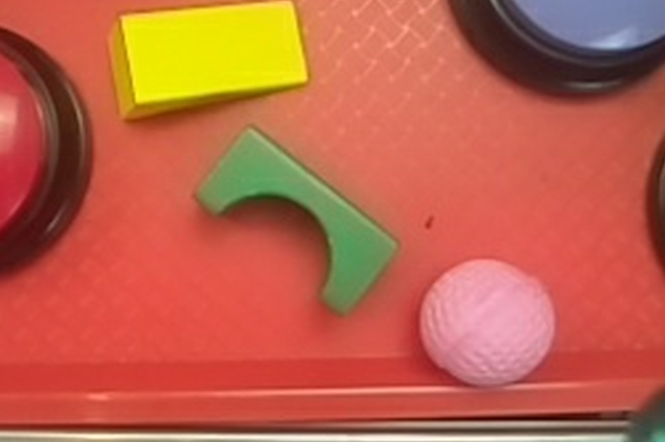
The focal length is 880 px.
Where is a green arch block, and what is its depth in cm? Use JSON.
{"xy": [319, 197], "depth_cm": 28.3}
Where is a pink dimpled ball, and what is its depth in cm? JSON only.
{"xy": [486, 321], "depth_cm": 27.7}
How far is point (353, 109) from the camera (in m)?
0.299
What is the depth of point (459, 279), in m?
0.282
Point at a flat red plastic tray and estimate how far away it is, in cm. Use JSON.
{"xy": [348, 361], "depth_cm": 29.2}
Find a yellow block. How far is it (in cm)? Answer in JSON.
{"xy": [210, 56], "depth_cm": 28.9}
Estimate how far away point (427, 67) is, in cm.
30.1
